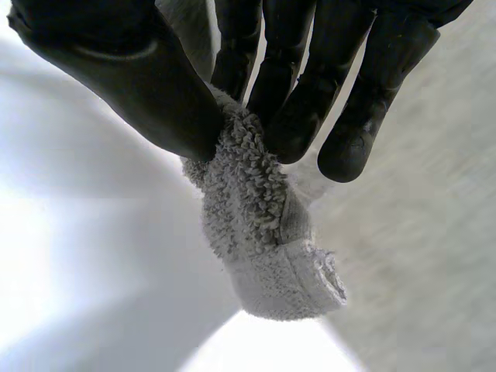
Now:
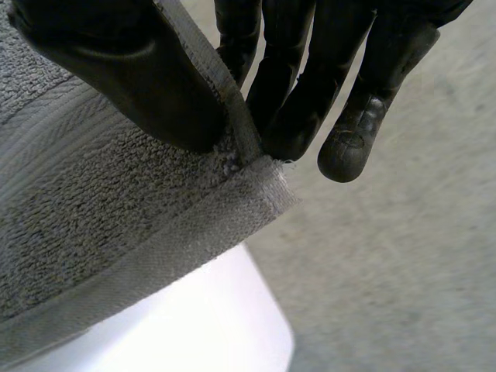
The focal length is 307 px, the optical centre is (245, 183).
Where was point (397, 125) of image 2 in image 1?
[491, 135]
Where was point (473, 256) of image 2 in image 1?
out of view
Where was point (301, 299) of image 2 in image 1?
out of view
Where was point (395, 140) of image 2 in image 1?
[493, 155]
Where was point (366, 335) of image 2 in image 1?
out of view
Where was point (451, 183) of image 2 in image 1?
out of view
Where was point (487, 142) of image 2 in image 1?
out of view
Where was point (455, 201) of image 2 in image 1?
out of view
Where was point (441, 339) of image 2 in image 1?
out of view
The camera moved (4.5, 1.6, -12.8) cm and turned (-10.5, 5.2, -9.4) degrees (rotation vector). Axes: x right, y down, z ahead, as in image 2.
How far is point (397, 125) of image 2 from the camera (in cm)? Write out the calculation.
In image 1: (491, 135)
Lens distortion: small
Without the rotation = (491, 135) rotated by (10.5, -5.2, 9.4) degrees = (464, 119)
Parallax in x = 464 - 397 = 67 px
Pixels from centre = 464 - 245 = 219 px
Depth = (focal length * move right - pixels from centre * move ahead) / parallax = (307 * 4.5 - 219 * (-12.8)) / 67 = (1381.5 - (-2803.2)) / 67 = 4184.7 / 67 = 62.5 cm
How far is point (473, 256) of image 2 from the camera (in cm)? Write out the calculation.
In image 1: out of view, so can't triangulate
Depth ≈ 59.8 cm
